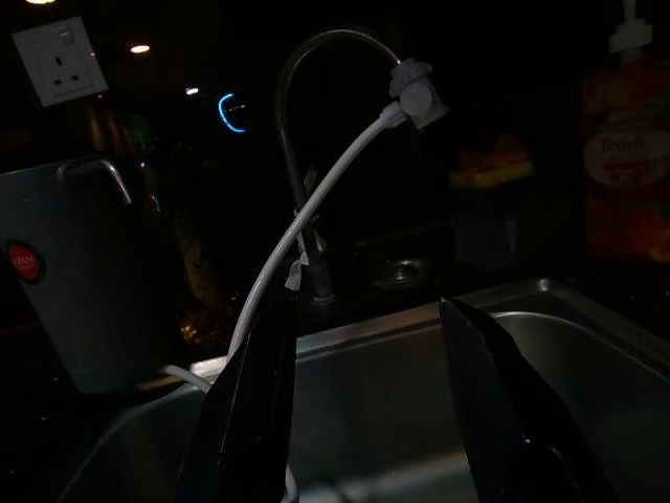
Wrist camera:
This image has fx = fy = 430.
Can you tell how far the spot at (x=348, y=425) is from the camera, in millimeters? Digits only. 464
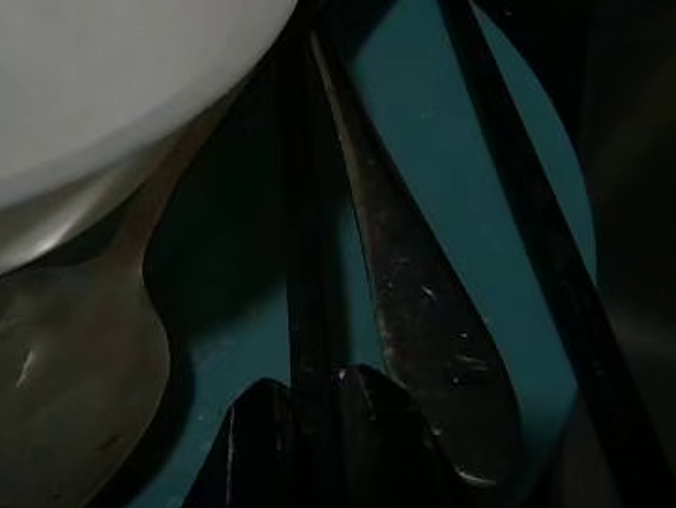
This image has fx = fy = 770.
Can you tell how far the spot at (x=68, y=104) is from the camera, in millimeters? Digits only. 153
